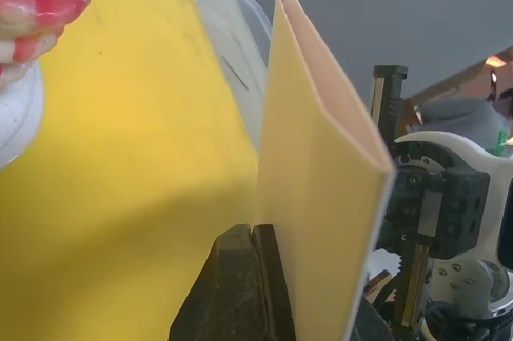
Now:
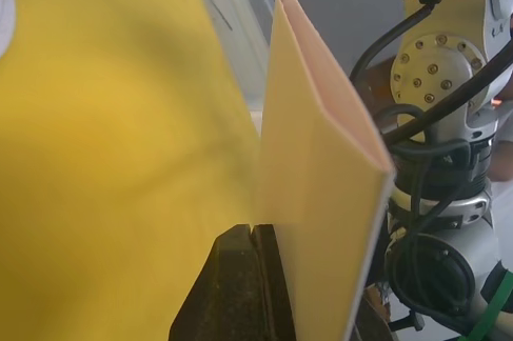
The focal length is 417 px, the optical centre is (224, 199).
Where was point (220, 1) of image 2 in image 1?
[234, 58]
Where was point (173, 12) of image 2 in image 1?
[190, 74]
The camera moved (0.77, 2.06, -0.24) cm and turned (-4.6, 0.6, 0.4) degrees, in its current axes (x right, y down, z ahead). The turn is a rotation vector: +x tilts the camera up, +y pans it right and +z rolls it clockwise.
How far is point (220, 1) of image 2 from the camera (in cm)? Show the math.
In image 1: (234, 58)
Lens distortion: small
With the camera's turn undone = (234, 58) rotated by (4.6, -0.6, -0.4) degrees = (229, 20)
Parallax in y = 20 - 1 = 19 px
Pixels from centre = 20 - 199 = -179 px
Depth = (focal length · move down - pixels from centre · move ahead) / parallax = (417 · 2.06 - (-179) · (-0.24)) / 19 = (859.02 - 42.96) / 19 = 816.06 / 19 = 43.0 cm
